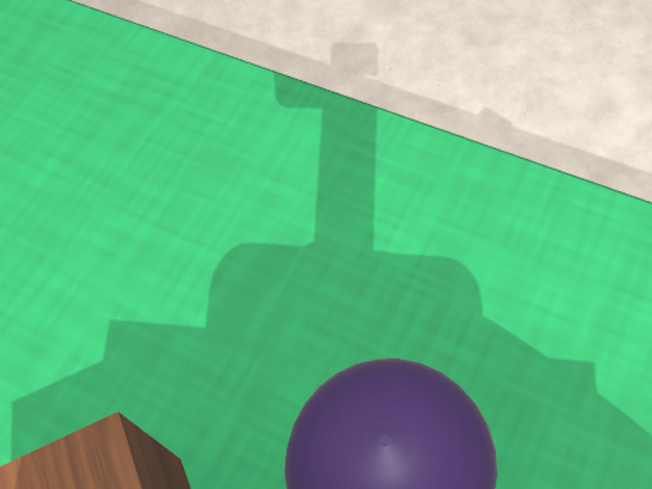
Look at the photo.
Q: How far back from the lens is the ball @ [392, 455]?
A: I'd say 13.9 cm.
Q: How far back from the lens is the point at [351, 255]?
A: I'd say 20.6 cm.
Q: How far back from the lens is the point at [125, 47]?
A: I'd say 25.0 cm.
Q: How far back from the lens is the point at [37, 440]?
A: I'd say 19.4 cm.
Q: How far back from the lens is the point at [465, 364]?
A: I'd say 18.9 cm.
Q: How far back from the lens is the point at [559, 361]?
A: I'd say 18.6 cm.
